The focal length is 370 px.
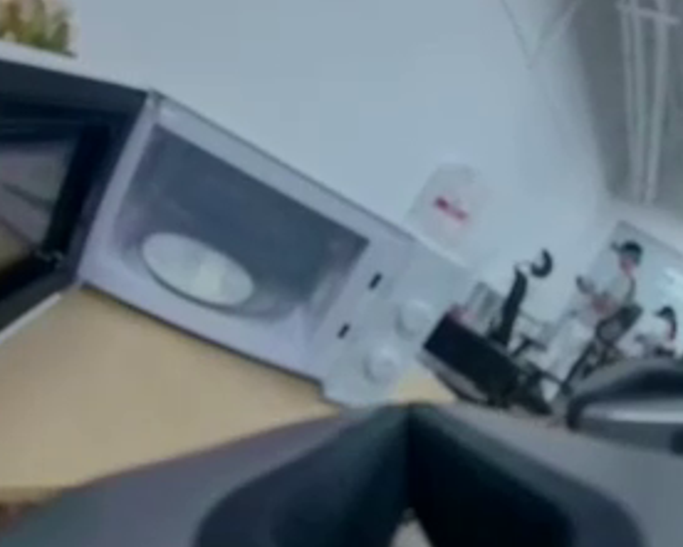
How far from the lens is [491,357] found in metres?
1.149

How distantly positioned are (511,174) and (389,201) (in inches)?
46.14

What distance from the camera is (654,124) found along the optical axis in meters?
2.408

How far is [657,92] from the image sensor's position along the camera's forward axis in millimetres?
2015

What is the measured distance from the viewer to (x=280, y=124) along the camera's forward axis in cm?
125.9

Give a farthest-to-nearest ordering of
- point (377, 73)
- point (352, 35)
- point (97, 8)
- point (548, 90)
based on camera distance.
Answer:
1. point (548, 90)
2. point (377, 73)
3. point (352, 35)
4. point (97, 8)

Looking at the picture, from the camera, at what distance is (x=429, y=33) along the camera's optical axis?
136.1 centimetres

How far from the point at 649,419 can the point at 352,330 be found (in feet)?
1.194

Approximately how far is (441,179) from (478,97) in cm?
50.0

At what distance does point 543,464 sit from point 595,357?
116.43 inches

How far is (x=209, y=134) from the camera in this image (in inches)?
14.69

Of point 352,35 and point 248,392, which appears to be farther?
point 352,35

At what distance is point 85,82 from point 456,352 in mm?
1144

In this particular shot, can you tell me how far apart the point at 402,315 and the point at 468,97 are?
170.8cm

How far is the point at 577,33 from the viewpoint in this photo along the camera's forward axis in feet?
6.419

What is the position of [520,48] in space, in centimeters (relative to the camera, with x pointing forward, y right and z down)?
(173.6, 101.0, -129.2)

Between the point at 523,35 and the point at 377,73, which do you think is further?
the point at 523,35

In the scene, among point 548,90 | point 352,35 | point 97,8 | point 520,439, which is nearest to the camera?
point 520,439

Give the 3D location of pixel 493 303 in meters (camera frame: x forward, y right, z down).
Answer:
(2.845, 1.211, 0.261)

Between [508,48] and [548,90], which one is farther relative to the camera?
[548,90]

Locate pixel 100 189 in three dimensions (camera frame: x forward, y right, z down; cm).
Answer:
(35.5, -25.1, -7.9)

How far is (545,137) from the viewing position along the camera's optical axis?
242.4 cm

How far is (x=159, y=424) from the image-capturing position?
13.35 inches
